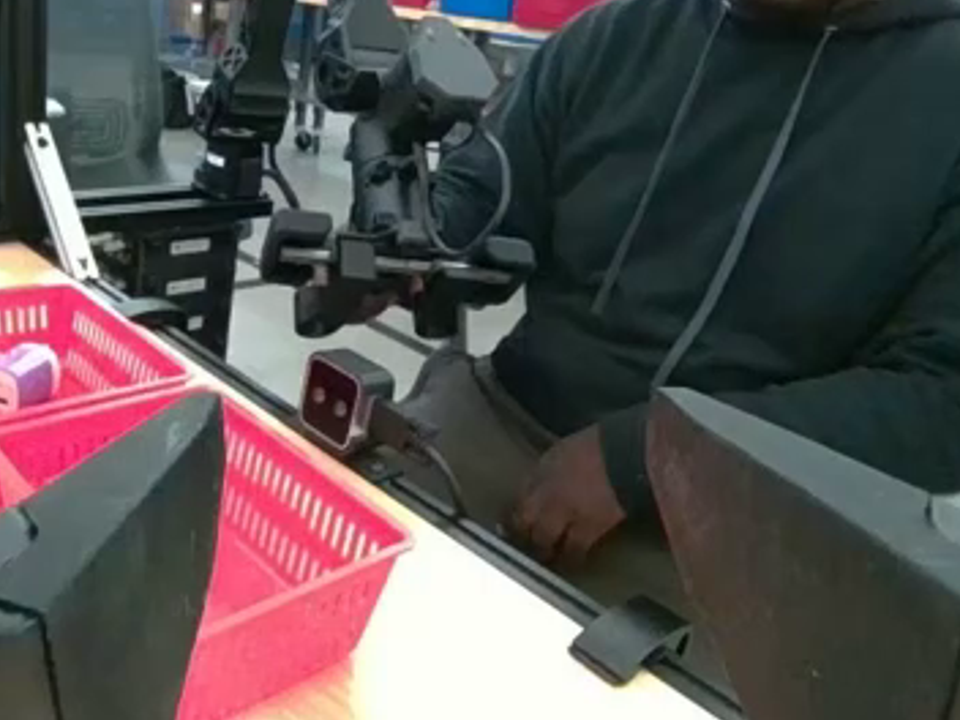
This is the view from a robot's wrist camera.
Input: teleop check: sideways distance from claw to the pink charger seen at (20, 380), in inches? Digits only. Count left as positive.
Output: 7.4
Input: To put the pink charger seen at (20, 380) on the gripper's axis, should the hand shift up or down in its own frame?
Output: down
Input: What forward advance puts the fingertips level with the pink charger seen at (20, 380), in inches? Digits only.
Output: 12.9
